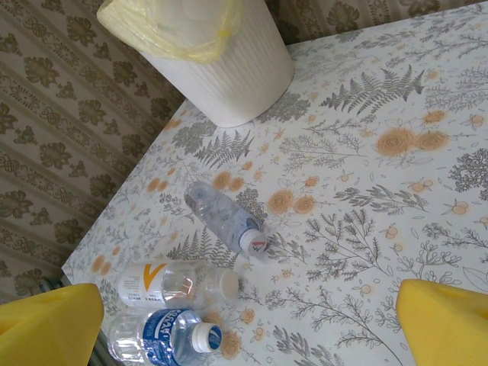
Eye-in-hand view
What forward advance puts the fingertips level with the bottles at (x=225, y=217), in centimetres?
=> 29.0
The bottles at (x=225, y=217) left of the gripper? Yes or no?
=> Yes.
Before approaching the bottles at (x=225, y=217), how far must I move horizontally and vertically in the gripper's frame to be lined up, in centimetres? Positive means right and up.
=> (-2.8, -15.0)
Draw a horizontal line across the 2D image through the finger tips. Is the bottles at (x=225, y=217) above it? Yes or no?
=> Yes.
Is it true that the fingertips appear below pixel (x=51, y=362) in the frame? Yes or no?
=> No.
